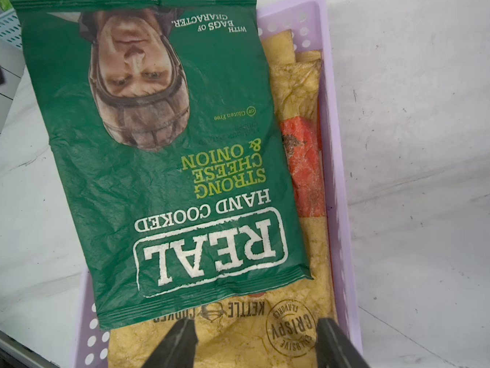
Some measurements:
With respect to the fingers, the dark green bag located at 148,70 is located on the left.
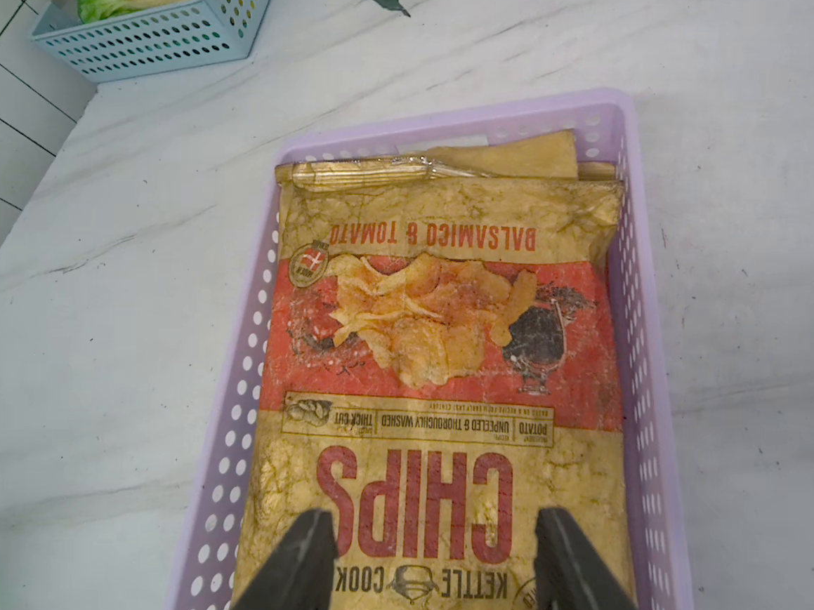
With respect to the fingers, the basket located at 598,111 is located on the right.
